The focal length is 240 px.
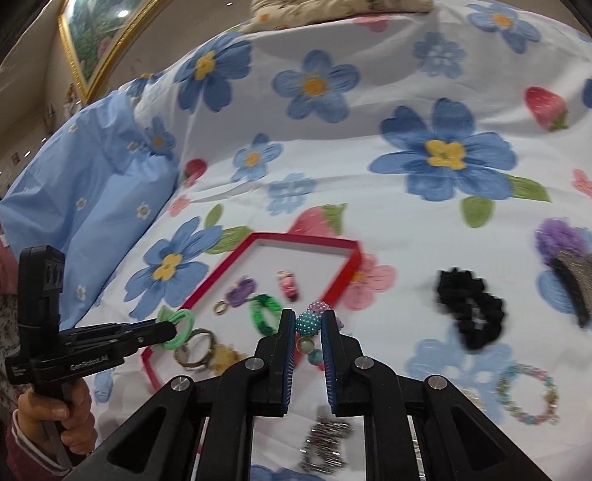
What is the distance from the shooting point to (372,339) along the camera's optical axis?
21.6cm

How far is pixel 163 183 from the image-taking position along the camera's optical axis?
0.69m

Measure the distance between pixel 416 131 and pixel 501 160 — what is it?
0.589 feet

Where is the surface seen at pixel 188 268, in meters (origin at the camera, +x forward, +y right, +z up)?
(0.442, -0.210, -0.053)

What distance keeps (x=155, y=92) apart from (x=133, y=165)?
267 millimetres

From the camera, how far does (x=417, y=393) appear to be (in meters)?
0.06

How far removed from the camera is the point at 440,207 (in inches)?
11.60

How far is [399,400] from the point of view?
0.181 ft

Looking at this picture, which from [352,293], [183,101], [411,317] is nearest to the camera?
[411,317]

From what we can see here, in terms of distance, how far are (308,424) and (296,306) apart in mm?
143

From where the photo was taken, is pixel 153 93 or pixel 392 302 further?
pixel 153 93

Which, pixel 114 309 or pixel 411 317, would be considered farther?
pixel 114 309

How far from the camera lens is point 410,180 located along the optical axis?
0.36 m

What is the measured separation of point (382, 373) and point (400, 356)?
0.500 feet

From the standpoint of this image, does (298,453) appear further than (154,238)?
No

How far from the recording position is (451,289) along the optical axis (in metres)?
0.20

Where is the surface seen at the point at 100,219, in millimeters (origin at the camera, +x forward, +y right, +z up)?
(568, -597, 75)

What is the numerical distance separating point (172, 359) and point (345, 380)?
0.31 meters

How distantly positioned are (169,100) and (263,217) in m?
0.50

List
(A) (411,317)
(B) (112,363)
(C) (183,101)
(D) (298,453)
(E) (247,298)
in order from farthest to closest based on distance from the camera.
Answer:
(C) (183,101) → (E) (247,298) → (A) (411,317) → (D) (298,453) → (B) (112,363)

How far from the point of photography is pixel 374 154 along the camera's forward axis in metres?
0.44

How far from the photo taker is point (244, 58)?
0.44 m

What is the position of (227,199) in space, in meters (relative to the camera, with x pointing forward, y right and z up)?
(0.568, -0.165, 0.101)
